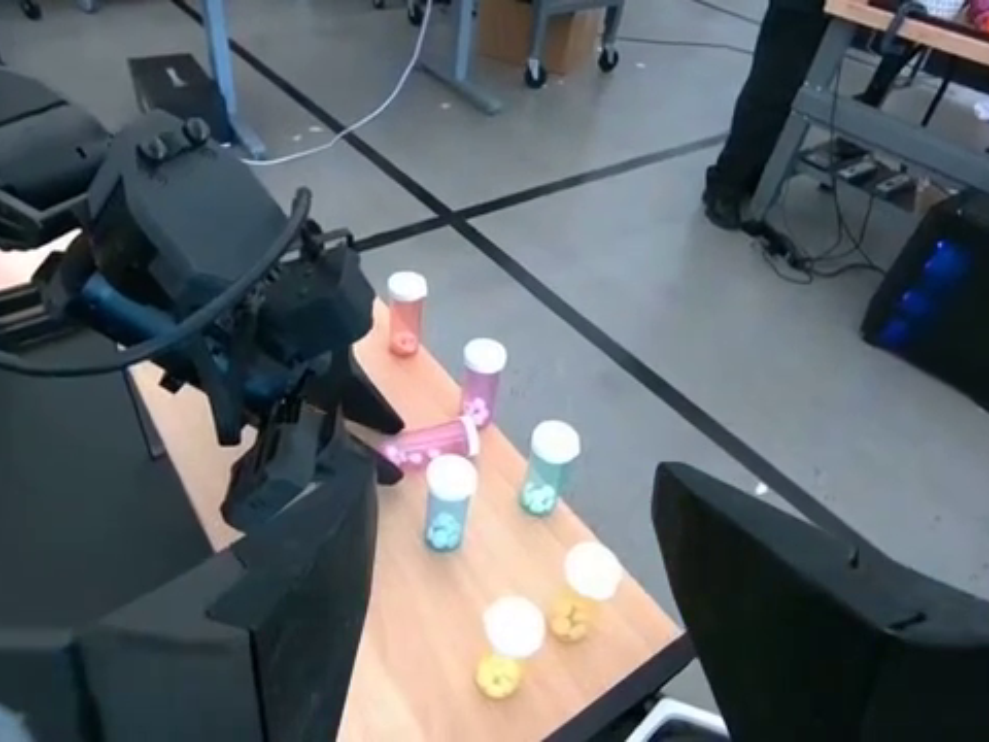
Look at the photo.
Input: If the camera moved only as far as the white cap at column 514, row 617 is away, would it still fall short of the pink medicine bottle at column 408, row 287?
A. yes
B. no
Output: A.
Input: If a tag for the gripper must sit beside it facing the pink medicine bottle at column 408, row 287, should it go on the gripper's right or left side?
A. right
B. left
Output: B.
